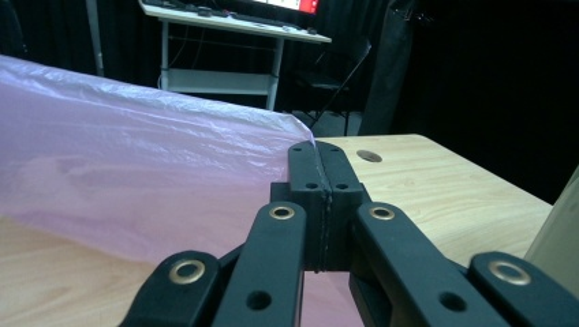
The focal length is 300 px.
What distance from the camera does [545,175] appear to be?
1.024 metres

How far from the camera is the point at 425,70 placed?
146.8 centimetres

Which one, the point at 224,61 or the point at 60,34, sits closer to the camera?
the point at 60,34

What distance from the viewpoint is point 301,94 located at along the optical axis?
2566 millimetres

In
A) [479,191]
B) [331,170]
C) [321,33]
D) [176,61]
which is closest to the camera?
[331,170]

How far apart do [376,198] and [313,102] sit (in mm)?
2295

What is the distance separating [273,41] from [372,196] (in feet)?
6.569

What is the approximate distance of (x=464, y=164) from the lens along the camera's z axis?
626 mm

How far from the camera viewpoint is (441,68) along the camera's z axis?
138.1 centimetres

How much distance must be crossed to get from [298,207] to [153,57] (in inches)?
86.43

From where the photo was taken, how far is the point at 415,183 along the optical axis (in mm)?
506

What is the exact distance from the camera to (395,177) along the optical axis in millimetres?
508

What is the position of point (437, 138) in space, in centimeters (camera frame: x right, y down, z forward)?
(71.2, -12.3, 141.8)

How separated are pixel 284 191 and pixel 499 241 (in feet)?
1.410

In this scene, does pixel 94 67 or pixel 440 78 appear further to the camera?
pixel 94 67

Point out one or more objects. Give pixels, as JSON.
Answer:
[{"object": "pink film", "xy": [137, 157]}]

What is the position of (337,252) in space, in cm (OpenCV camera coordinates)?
(1.4, 2.6, 8.7)

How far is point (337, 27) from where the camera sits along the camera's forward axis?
2478 millimetres
